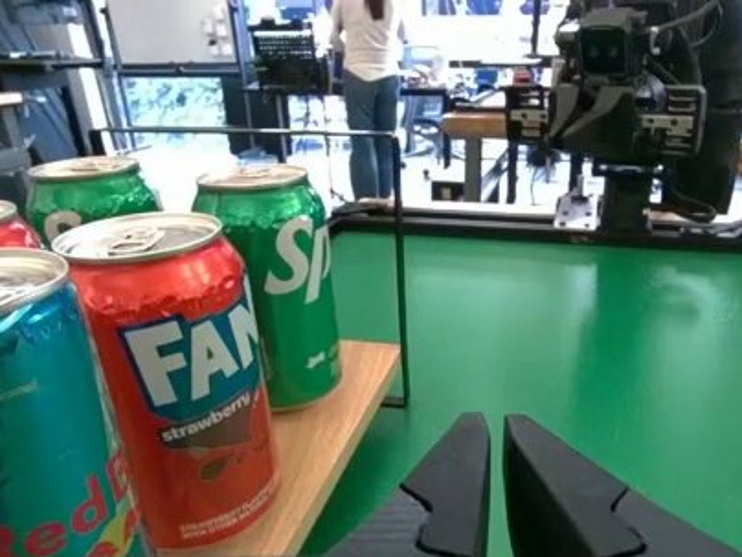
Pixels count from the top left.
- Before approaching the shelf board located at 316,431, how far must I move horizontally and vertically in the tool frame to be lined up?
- 7.6 cm to the left, then 10.1 cm down
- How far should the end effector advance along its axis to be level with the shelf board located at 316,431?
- around 18.6 cm
